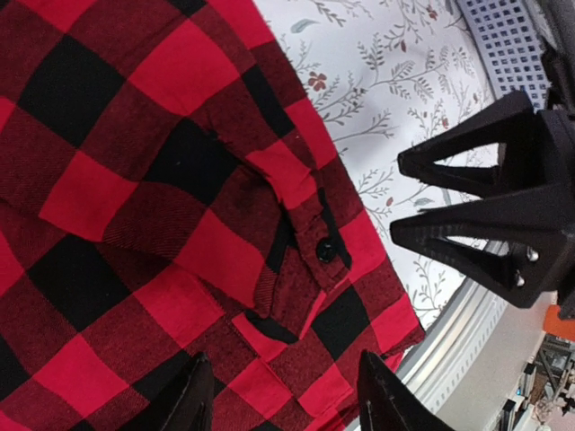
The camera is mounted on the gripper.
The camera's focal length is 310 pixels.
What translation, in mm, carries the fingertip point onto the black button? Express it along the camera axes: x right, y up, z forward.
Answer: (21, 31, 64)
